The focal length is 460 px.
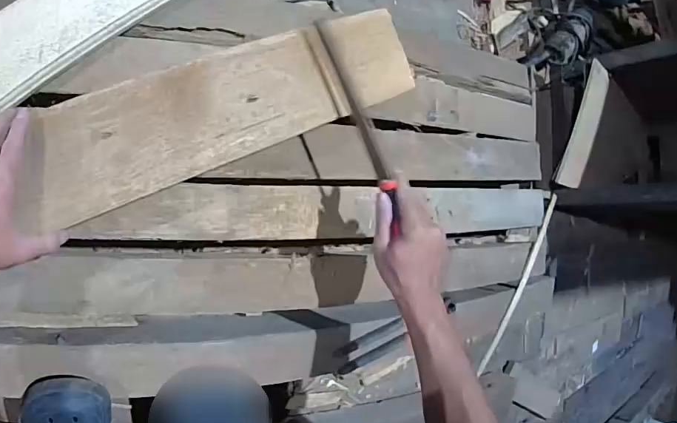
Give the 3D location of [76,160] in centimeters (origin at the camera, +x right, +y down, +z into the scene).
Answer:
(-24.4, -4.6, 37.5)

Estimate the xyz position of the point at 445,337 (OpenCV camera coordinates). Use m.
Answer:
(0.121, 0.136, 0.476)

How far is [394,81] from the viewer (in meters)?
0.571

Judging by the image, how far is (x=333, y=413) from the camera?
0.750 meters

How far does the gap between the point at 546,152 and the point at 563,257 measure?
0.974 ft

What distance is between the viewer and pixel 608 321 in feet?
4.425

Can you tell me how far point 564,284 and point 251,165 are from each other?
0.980 metres

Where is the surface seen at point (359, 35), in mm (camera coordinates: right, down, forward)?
(32, -215, 535)

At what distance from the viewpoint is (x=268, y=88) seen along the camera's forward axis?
1.556 ft

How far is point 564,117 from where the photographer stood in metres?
1.003

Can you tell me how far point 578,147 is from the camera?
920 mm

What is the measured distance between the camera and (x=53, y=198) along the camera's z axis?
0.363 metres

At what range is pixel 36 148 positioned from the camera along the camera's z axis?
354mm

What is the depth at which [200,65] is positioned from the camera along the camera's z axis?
0.434 metres
